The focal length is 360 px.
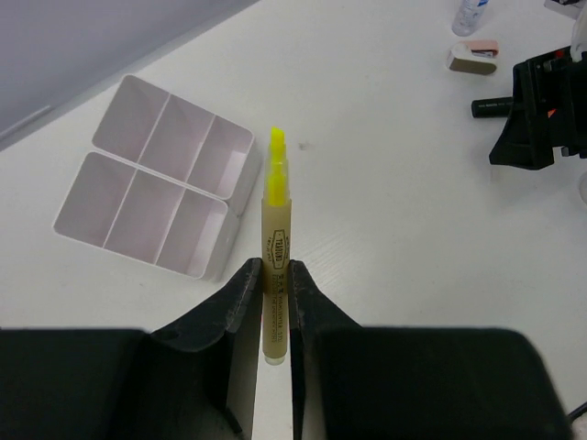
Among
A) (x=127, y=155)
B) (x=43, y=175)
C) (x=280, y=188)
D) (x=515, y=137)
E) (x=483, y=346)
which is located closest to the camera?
(x=483, y=346)

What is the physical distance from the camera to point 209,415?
0.202 feet

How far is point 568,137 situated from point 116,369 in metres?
0.40

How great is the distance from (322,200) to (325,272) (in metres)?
0.10

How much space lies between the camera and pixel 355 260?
0.46 meters

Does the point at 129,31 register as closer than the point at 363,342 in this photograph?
No

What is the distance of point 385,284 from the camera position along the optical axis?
1.456 ft

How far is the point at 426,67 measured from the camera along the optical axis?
513 mm

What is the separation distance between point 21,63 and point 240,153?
32.4 cm

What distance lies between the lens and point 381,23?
21.19 inches

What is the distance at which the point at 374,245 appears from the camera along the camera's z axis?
45.7cm

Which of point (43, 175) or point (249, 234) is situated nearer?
point (249, 234)

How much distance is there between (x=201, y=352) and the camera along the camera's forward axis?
47 mm

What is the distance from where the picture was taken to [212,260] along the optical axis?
415 millimetres

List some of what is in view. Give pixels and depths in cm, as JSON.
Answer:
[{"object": "yellow highlighter", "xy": [276, 215], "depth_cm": 12.8}, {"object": "white six-compartment tray", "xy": [138, 215], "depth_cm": 41.7}]

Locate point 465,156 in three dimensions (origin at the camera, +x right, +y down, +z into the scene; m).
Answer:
(0.234, -0.092, 0.474)

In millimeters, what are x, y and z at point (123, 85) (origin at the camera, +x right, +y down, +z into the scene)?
(-187, -157, 398)

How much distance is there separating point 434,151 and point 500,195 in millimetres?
100
